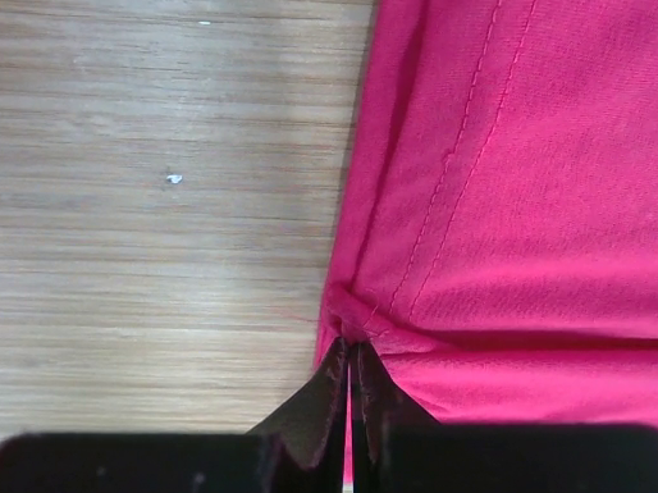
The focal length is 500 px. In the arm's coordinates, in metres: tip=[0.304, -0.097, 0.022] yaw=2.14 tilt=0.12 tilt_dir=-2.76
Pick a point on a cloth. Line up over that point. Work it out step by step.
Cloth: pixel (554, 245)
Going straight down, the gripper lands at: (351, 334)
Offset right in the image ≈ 0.056 m
Offset up in the image ≈ 0.032 m
Image right, in the arm's axes = (cos(yaw), sin(yaw)) = (cos(2.14), sin(2.14)) = (-0.539, 0.842)
Image up, in the arm's axes = (-sin(yaw), cos(yaw)) = (-0.842, -0.539)
Move = offset right · image right + offset up · image up = 0.056 · (-0.539, 0.842) + 0.032 · (-0.842, -0.539) = (-0.057, 0.030) m
New position = tip + move = (0.304, -0.097) + (-0.057, 0.030) = (0.247, -0.067) m
Distance to move = √((-0.057)² + 0.030²) = 0.064 m
Lined up to begin with (within 0.02 m)? 0.064 ≥ 0.02, so no
